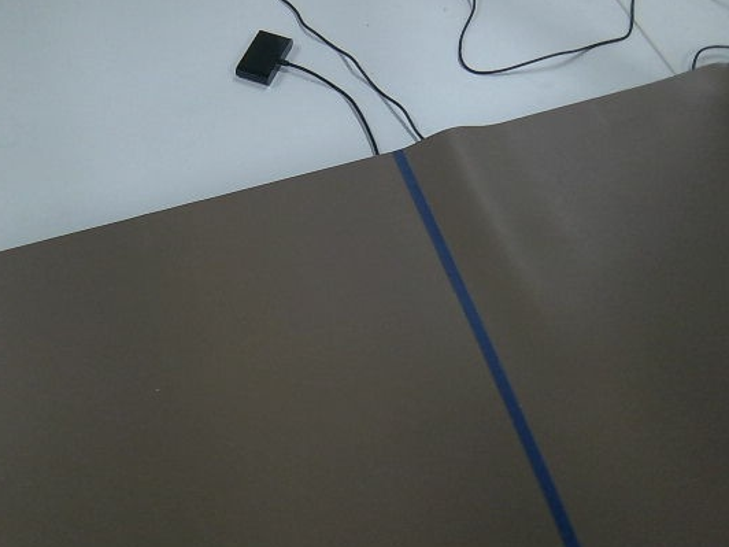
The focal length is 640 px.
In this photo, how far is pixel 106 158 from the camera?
2.231 ft

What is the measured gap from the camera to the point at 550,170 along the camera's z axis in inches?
22.96

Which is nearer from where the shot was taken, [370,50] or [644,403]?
[644,403]

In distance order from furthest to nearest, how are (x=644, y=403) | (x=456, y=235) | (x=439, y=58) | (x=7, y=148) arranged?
(x=439, y=58) > (x=7, y=148) > (x=456, y=235) > (x=644, y=403)

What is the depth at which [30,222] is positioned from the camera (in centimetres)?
63.6

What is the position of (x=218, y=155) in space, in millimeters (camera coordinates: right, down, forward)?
(-160, -129, 691)

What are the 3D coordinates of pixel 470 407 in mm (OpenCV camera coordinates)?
(79, 100, 476)

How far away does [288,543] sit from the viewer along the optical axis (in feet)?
1.39

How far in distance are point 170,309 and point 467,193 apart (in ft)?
0.89

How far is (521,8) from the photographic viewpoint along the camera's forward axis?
833mm

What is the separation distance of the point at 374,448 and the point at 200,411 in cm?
13.0

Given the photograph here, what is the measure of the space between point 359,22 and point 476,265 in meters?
0.42

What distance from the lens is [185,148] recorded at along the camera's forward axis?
69.3 cm

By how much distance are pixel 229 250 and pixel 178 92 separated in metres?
0.30

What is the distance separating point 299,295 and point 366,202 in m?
0.11

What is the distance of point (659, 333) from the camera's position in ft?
1.69

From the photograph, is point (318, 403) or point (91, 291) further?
point (91, 291)

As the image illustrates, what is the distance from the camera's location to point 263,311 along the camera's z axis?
0.50 m

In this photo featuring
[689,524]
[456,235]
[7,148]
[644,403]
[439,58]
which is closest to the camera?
[689,524]

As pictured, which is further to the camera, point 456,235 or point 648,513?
point 456,235

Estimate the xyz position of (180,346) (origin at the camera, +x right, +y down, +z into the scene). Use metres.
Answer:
(-0.142, 0.056, 0.483)

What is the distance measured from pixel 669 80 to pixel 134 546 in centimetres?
62.9

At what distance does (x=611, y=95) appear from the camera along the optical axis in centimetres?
62.9
